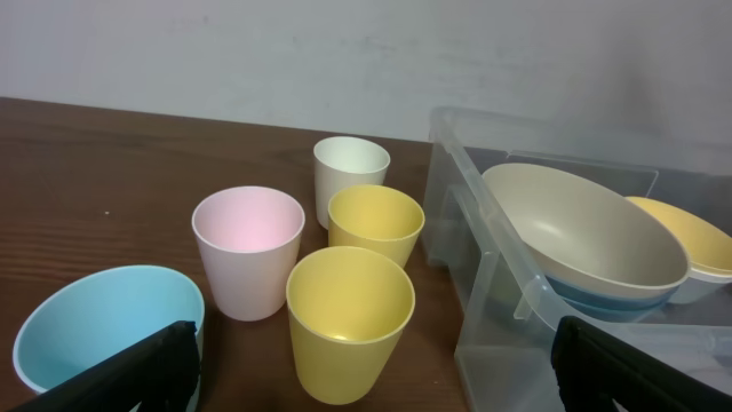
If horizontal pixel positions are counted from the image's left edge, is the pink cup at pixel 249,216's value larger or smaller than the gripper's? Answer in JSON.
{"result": "smaller"}

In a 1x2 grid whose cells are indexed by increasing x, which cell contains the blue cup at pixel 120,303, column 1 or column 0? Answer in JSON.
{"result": "column 0"}

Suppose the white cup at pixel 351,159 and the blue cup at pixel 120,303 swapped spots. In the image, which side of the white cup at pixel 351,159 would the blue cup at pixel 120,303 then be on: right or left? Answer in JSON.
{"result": "right"}

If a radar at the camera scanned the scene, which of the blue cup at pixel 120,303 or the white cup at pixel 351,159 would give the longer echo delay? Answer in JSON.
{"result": "the white cup"}

